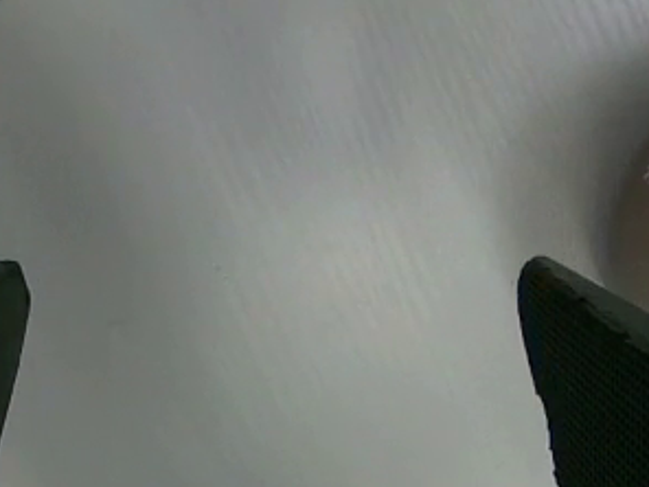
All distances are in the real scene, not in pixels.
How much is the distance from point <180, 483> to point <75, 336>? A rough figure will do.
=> approx. 6 centimetres
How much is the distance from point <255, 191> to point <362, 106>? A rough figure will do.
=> approx. 4 centimetres
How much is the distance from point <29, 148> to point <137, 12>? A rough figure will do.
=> approx. 5 centimetres
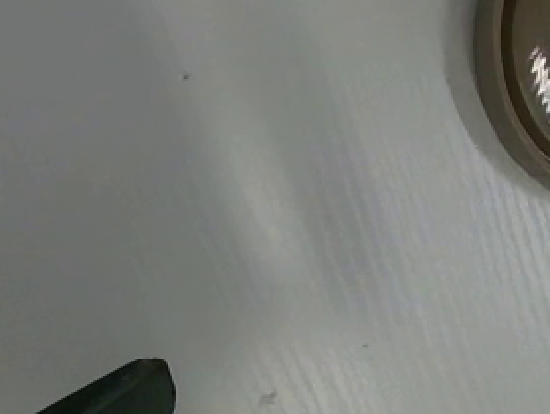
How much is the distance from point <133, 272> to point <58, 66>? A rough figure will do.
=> approx. 7 centimetres
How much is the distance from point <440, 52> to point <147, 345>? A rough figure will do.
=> approx. 14 centimetres
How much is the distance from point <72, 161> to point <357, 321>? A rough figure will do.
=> approx. 10 centimetres
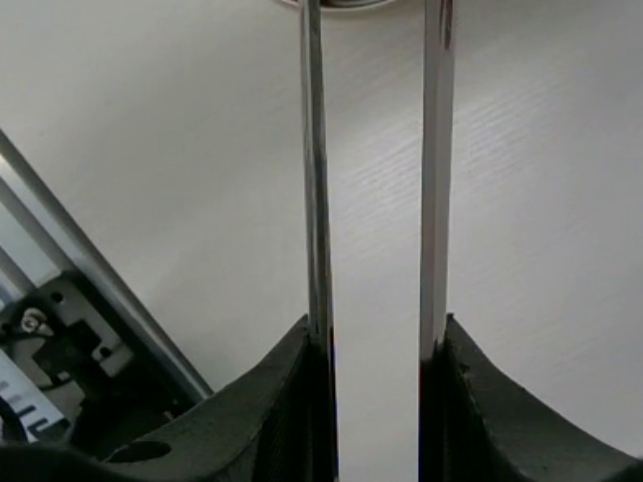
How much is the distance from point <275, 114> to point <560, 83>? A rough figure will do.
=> approx. 13 centimetres
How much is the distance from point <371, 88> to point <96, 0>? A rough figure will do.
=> approx. 13 centimetres
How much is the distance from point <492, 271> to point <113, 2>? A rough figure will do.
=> approx. 22 centimetres
